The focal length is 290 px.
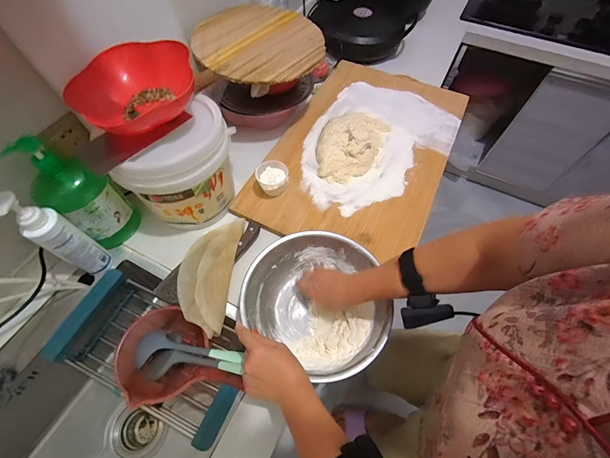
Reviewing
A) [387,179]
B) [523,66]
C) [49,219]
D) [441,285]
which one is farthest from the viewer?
[523,66]

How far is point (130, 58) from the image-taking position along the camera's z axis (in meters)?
0.527

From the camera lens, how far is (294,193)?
0.722m

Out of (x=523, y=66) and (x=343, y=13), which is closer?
(x=343, y=13)

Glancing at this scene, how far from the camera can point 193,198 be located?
588mm

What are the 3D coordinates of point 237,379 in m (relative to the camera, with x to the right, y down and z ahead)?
(-0.120, 0.266, 0.522)

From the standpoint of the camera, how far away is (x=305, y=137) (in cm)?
82.2

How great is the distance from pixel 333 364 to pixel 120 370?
412 mm

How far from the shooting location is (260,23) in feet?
2.530

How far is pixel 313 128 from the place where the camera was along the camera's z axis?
2.748 feet

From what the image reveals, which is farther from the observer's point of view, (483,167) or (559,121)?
(483,167)

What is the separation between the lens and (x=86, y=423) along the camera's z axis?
696 mm

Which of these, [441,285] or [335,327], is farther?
[335,327]

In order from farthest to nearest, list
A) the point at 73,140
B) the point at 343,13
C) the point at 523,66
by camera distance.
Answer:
the point at 523,66 > the point at 343,13 > the point at 73,140

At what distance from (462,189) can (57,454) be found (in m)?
2.116

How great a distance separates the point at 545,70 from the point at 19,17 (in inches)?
68.55

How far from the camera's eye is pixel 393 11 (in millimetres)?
1178

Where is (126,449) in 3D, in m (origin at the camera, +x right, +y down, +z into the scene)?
(-0.395, 0.486, 0.650)

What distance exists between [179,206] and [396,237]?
0.469 metres

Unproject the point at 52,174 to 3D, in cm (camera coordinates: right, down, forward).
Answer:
(-43.8, -9.4, 51.0)

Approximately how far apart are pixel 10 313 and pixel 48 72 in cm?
47.9

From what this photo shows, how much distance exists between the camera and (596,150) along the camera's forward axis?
1410mm

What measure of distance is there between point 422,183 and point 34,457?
109.3 cm
